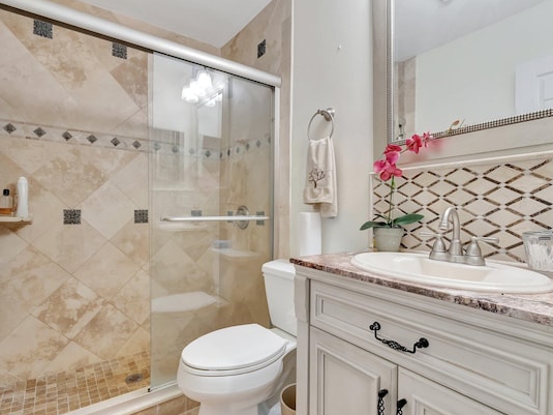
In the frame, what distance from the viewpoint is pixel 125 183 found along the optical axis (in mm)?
2023

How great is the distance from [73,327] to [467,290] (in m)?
2.18

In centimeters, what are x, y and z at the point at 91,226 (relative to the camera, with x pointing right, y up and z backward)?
(-123, -12, -190)

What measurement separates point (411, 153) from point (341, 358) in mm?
821

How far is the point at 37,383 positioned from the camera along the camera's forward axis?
5.53 feet

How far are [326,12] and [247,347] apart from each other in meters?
1.67

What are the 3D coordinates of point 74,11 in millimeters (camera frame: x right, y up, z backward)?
(-810, 784, -1159)

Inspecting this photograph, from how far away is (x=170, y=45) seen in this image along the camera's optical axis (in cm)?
143

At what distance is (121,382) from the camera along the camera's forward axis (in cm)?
173

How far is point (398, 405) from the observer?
28.0 inches

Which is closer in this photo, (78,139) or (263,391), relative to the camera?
(263,391)

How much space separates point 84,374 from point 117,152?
1445 millimetres

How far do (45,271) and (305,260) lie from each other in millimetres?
1726

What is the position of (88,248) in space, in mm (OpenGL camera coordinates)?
(-1242, -273, -1895)

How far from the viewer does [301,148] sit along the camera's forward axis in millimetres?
1703

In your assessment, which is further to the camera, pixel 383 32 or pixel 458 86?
pixel 383 32

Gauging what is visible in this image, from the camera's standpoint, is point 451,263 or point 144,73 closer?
point 451,263

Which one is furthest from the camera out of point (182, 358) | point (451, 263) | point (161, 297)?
point (161, 297)

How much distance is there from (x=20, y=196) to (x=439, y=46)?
7.05 feet

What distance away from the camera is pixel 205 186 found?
5.71 feet

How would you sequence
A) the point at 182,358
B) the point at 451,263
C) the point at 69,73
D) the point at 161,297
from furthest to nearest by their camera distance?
1. the point at 69,73
2. the point at 161,297
3. the point at 182,358
4. the point at 451,263

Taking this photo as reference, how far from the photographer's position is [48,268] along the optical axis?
1.77 meters

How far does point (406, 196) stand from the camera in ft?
4.01
